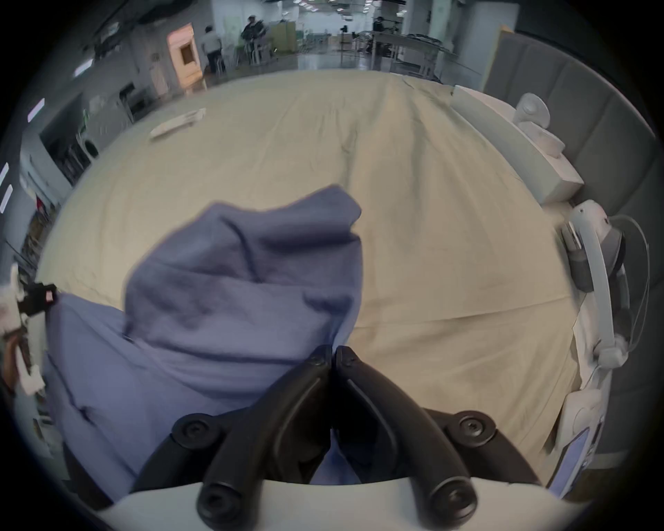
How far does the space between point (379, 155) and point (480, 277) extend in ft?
0.512

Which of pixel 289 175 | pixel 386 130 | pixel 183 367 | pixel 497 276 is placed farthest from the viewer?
pixel 386 130

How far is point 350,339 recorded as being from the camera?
0.115 metres

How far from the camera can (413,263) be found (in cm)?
13.4

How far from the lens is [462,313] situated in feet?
0.387

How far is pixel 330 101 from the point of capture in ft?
0.851

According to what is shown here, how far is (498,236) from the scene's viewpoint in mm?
144

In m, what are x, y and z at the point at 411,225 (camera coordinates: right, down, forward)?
(0.064, -0.033, 0.148)

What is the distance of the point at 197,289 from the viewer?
0.118m

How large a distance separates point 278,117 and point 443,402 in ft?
1.237

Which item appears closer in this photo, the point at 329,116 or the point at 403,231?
the point at 403,231

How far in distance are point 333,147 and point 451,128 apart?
0.216 metres

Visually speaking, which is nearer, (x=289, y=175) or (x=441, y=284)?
(x=441, y=284)

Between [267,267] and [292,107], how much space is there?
0.288 metres

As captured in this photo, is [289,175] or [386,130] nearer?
[289,175]

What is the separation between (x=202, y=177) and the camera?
181 millimetres

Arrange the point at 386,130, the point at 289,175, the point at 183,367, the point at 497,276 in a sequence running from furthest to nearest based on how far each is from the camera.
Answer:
1. the point at 386,130
2. the point at 289,175
3. the point at 497,276
4. the point at 183,367

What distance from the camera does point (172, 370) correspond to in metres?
0.100

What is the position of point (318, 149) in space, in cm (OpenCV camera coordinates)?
(-1.5, -12.6, 19.1)

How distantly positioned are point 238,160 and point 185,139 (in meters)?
0.190

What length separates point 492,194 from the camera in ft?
0.551

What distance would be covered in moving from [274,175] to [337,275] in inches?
4.74

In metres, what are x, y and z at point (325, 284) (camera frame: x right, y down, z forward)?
(-0.004, 0.012, 0.128)
